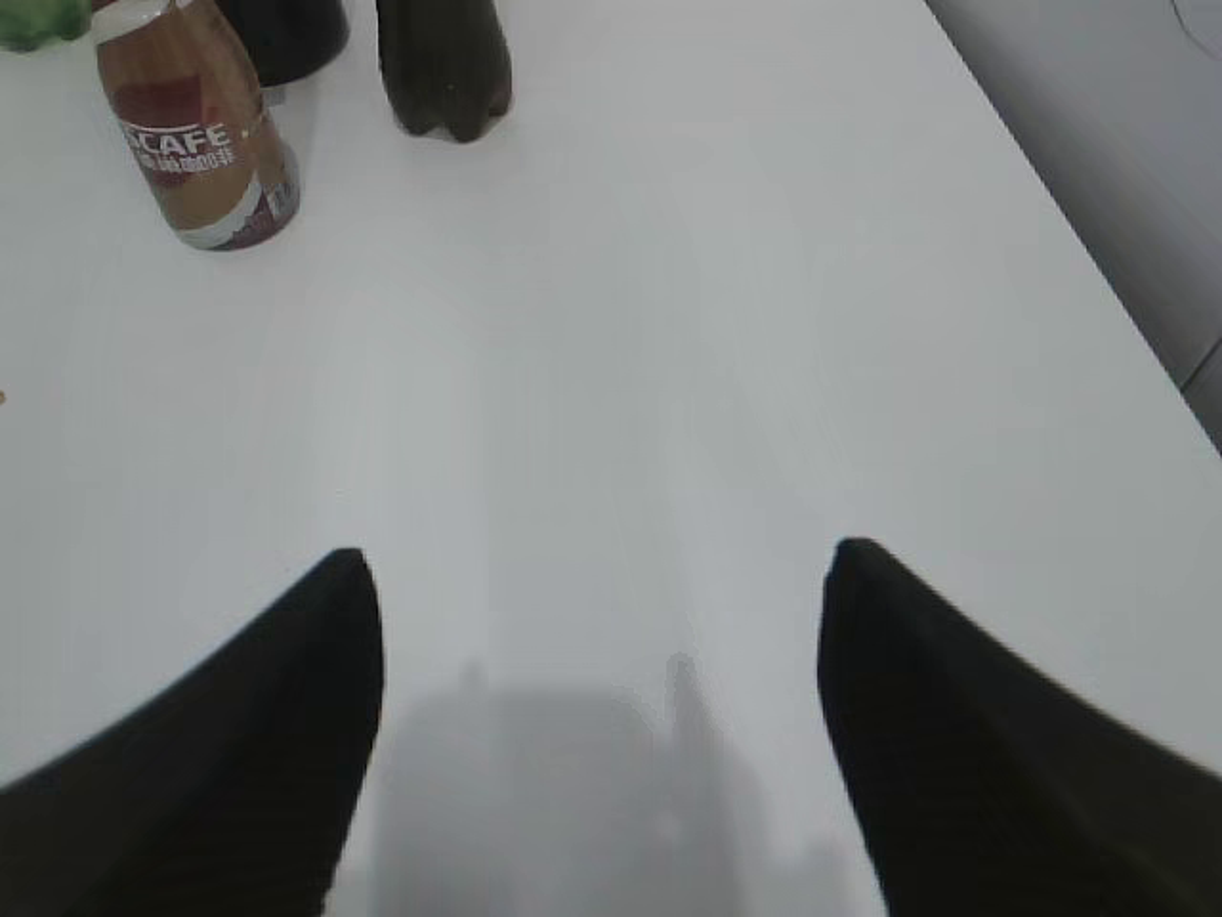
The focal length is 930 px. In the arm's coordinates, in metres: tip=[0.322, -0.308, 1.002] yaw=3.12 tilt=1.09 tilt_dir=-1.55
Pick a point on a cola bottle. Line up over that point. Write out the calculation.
Cola bottle: pixel (443, 52)
Where the gripper would land: (641, 882)
Error right in the image: about -0.068 m
Error up in the image: about 0.300 m
Image right, in the arm's axes = (cos(yaw), sin(yaw)) = (cos(3.12), sin(3.12)) = (-1.000, 0.022)
Image up, in the arm's axes = (-sin(yaw), cos(yaw)) = (-0.022, -1.000)
Move = error right * image right + error up * image up = -0.068 * (-1.000, 0.022) + 0.300 * (-0.022, -1.000) = (0.061, -0.301) m
Target = tip + move = (0.322, -0.308) + (0.061, -0.301) = (0.383, -0.609) m
Length of the move = sqrt(0.061^2 + (-0.301)^2) = 0.307 m
Lined up before moving (within 0.02 m)? 0.307 >= 0.02, so no
